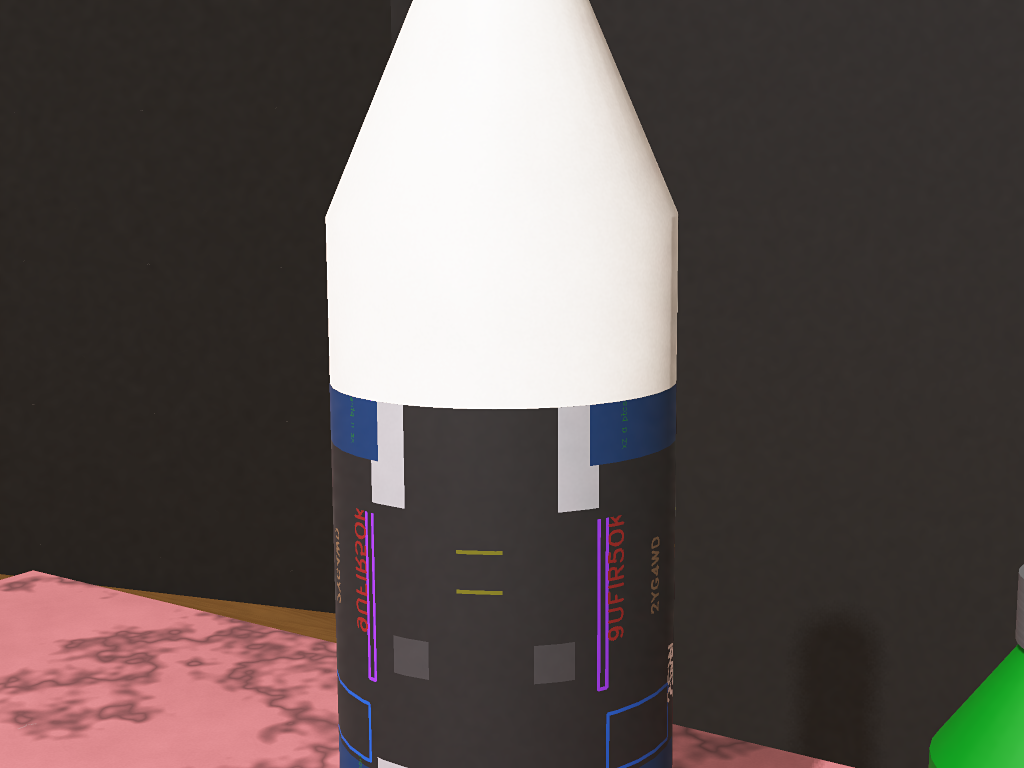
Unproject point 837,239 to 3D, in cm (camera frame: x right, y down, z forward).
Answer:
(17.1, -7.6, 76.8)

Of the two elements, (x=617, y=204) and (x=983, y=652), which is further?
(x=983, y=652)

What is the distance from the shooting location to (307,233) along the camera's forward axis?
301.8 centimetres

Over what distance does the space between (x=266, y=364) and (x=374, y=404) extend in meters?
2.848

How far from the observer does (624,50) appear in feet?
2.702

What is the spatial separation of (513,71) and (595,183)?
0.090 ft

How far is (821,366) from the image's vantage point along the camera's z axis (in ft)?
2.569

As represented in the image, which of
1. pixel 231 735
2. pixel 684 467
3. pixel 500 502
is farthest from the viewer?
pixel 684 467

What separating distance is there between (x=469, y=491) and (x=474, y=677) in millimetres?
38

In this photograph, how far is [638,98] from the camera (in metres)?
0.823

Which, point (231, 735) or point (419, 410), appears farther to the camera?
point (231, 735)

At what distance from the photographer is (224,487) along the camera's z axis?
125.34 inches

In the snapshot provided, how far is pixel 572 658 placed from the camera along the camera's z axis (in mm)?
296

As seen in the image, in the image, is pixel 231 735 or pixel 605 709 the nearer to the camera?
pixel 605 709

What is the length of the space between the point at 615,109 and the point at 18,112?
3176 mm

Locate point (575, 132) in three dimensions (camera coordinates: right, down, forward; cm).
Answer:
(1.2, -4.9, 28.8)

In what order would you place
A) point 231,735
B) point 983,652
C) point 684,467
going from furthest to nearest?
1. point 684,467
2. point 983,652
3. point 231,735

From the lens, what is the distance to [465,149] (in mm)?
284

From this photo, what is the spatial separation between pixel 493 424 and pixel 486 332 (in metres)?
0.018

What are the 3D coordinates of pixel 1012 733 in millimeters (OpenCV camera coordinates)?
(91, 64, 266)

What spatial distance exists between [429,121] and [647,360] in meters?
0.065

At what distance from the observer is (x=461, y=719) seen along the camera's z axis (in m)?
0.296

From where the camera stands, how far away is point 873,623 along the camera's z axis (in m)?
0.786
